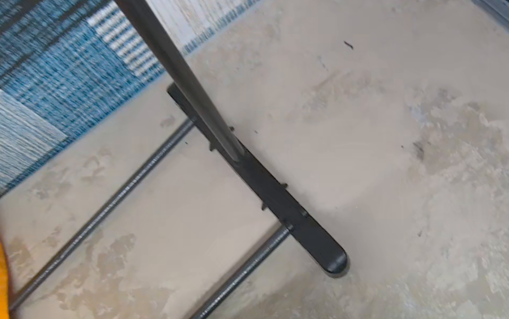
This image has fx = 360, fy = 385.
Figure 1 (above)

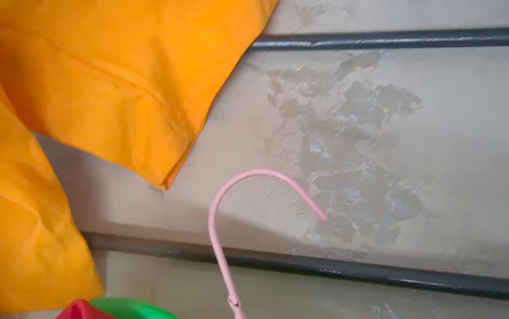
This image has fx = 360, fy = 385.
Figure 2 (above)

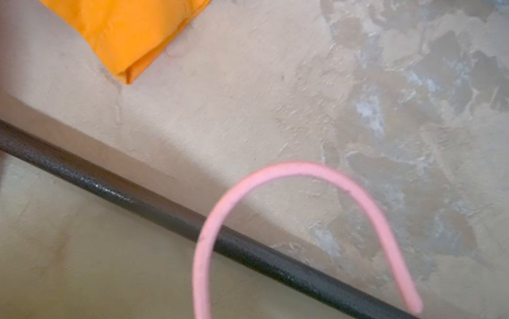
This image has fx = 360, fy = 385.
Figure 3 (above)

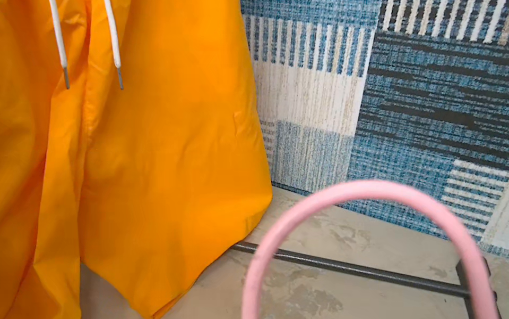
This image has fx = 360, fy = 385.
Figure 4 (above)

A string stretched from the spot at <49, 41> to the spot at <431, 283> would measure 0.48 m.
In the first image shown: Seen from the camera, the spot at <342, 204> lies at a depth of 0.38 m.
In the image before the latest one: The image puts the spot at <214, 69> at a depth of 0.21 m.
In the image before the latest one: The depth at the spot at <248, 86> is 0.21 m.
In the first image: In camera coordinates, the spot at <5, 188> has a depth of 0.56 m.
